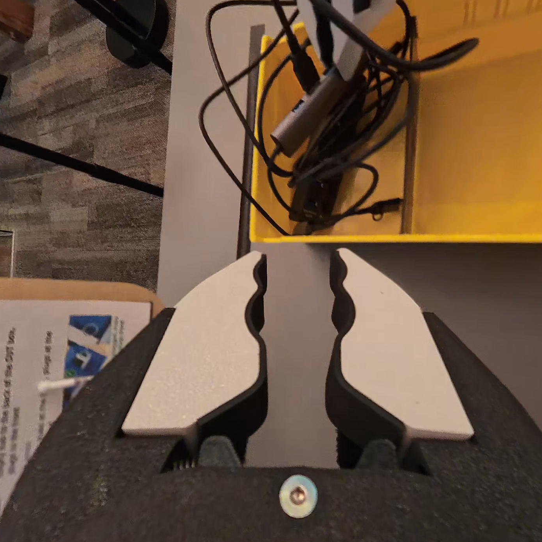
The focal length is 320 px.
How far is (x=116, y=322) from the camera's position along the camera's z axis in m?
0.31

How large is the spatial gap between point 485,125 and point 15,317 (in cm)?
45.7

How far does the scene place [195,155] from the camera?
50.9cm

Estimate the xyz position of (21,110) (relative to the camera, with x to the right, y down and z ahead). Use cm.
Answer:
(-167.4, -109.0, 235.6)

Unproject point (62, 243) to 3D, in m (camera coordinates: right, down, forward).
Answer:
(-1.223, -0.163, 2.026)

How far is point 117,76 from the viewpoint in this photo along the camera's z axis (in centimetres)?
182.5

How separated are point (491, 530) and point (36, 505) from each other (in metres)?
0.07

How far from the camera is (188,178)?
0.51 metres

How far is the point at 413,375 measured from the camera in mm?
71

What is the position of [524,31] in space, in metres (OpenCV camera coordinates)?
(0.229, -0.217, 0.264)

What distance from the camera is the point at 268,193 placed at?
1.112ft

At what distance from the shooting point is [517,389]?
0.28 m

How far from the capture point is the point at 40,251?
2.15 m

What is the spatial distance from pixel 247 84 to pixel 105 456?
1.651ft

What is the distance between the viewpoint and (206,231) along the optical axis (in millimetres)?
488

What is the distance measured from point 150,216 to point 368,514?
1.73 metres
